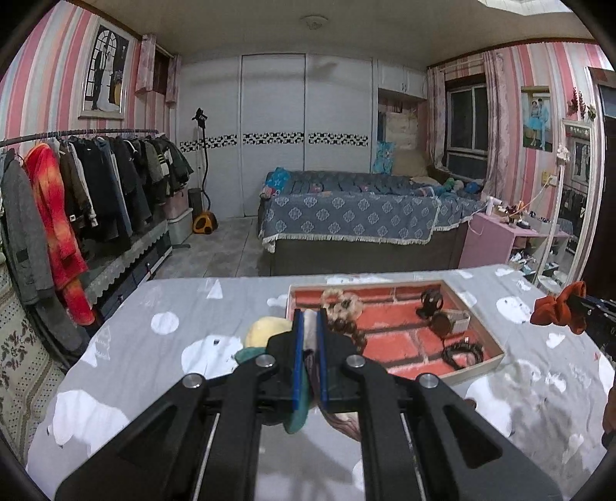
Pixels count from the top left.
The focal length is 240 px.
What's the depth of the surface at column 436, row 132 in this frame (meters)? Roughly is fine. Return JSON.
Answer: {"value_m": 2.8}
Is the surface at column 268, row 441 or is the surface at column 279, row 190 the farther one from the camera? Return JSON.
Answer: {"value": "surface at column 279, row 190"}
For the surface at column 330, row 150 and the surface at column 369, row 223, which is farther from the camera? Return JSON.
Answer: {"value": "surface at column 330, row 150"}
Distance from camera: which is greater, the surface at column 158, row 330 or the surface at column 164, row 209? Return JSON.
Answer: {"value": "surface at column 164, row 209"}
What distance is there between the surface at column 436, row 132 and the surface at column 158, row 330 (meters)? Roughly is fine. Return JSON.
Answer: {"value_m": 3.8}
